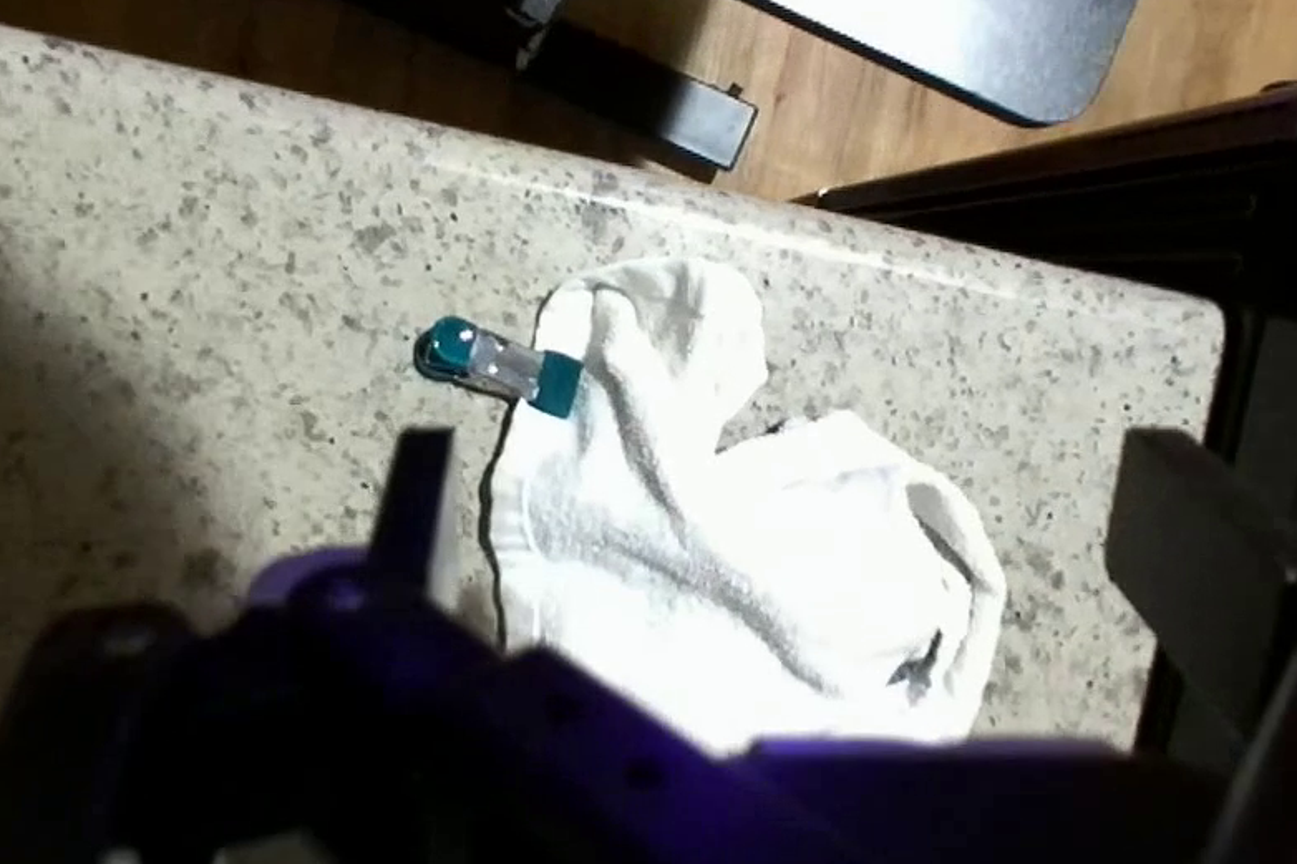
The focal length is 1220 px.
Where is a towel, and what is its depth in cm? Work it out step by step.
Pixel: (760, 576)
Edges: (504, 444), (1003, 597)
Size in the image = sqrt((1003 - 504)^2 + (597 - 444)^2) = 522 px
Real size: about 17.4 cm
Depth = focal length * real size / size in the image = 1220 * 17.4 / 522 = 40.7 cm
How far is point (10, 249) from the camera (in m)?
0.409
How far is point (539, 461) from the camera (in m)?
0.412
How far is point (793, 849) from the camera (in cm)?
7.4
